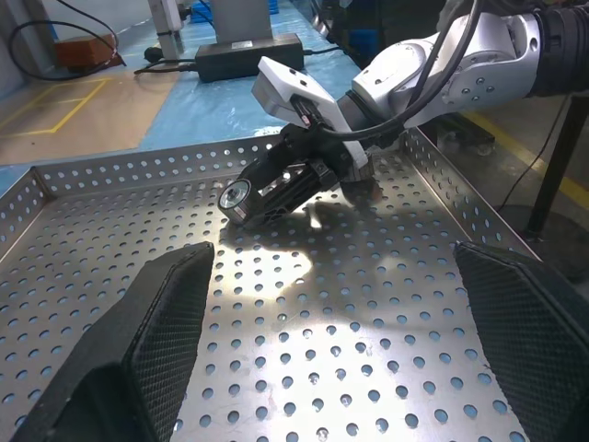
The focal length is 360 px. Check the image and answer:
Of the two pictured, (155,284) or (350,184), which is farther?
(350,184)

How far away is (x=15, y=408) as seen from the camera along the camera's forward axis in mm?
201

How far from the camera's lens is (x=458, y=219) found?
0.288 meters

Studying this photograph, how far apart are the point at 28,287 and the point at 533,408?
1.070 feet

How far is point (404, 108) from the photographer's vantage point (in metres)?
0.284

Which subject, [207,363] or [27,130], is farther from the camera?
[27,130]

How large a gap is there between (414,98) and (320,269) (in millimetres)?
144

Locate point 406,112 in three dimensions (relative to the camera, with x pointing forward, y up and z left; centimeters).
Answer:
(23.8, 7.4, -7.5)

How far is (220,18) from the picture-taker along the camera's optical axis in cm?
71.7

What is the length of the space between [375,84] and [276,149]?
0.310 ft

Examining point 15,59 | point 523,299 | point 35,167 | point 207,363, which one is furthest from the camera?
point 15,59

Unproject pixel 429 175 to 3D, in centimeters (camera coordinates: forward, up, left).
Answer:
(33.6, 4.6, -12.7)

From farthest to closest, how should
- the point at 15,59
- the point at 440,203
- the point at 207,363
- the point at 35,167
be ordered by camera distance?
the point at 15,59 > the point at 35,167 > the point at 440,203 > the point at 207,363

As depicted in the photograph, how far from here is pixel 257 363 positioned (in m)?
0.209

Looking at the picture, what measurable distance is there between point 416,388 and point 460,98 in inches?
8.46

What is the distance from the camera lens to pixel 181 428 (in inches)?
7.17

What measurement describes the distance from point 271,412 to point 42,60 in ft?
3.172

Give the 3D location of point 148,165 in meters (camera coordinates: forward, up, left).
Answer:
(0.374, 0.061, 0.149)

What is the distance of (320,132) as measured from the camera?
0.245 metres

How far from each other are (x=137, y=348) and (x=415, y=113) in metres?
0.229

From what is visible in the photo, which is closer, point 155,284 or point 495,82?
point 155,284

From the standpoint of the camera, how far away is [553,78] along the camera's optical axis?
0.874 feet

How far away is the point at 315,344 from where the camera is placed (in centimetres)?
21.3
